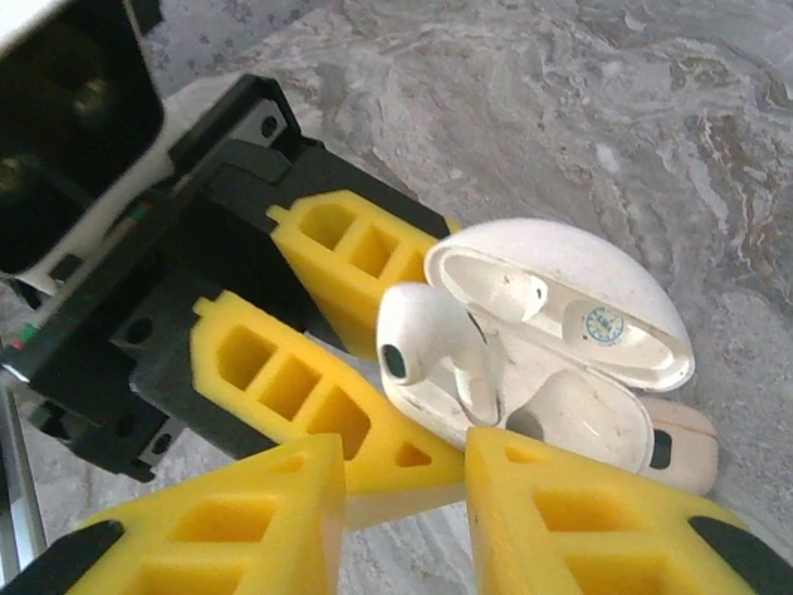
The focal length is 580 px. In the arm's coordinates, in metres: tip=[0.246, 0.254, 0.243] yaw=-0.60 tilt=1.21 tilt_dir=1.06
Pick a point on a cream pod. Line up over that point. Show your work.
Cream pod: at (534, 330)
Going straight down, the gripper lands at: (421, 485)
Gap right in the picture ≈ 0.024 m
Gap up in the picture ≈ 0.021 m
Picture right, in the arm's axes = (cos(yaw), sin(yaw)) = (cos(-0.60), sin(-0.60)) = (0.825, -0.565)
Picture up, in the arm's axes = (-sin(yaw), cos(yaw)) = (0.565, 0.825)
Move = gap right × picture right + gap up × picture up = 0.024 × (0.825, -0.565) + 0.021 × (0.565, 0.825) = (0.032, 0.004) m
New position = tip + move = (0.246, 0.254) + (0.032, 0.004) = (0.278, 0.258) m
Distance to move = √(0.032² + 0.004²) = 0.032 m
Lined up before the move (within 0.02 m)? 0.032 ≥ 0.02, so no
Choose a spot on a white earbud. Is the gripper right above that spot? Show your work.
White earbud: at (424, 327)
Going straight down, the gripper lands at: (421, 485)
Gap right in the picture ≈ 0.007 m
Gap up in the picture ≈ 0.017 m
Picture right, in the arm's axes = (cos(yaw), sin(yaw)) = (cos(-0.60), sin(-0.60)) = (0.825, -0.565)
Picture up, in the arm's axes = (-sin(yaw), cos(yaw)) = (0.565, 0.825)
Move = gap right × picture right + gap up × picture up = 0.007 × (0.825, -0.565) + 0.017 × (0.565, 0.825) = (0.015, 0.010) m
New position = tip + move = (0.246, 0.254) + (0.015, 0.010) = (0.261, 0.264) m
Distance to move = √(0.015² + 0.010²) = 0.018 m
Lined up (within 0.02 m)? 0.018 < 0.02, so yes
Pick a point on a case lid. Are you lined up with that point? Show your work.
Case lid: at (547, 281)
Going straight down, the gripper lands at: (421, 485)
Gap right in the picture ≈ 0.028 m
Gap up in the picture ≈ 0.023 m
Picture right, in the arm's axes = (cos(yaw), sin(yaw)) = (cos(-0.60), sin(-0.60)) = (0.825, -0.565)
Picture up, in the arm's axes = (-sin(yaw), cos(yaw)) = (0.565, 0.825)
Move = gap right × picture right + gap up × picture up = 0.028 × (0.825, -0.565) + 0.023 × (0.565, 0.825) = (0.036, 0.003) m
New position = tip + move = (0.246, 0.254) + (0.036, 0.003) = (0.282, 0.257) m
Distance to move = √(0.036² + 0.003²) = 0.036 m
Lined up (within 0.02 m)? 0.036 ≥ 0.02, so no
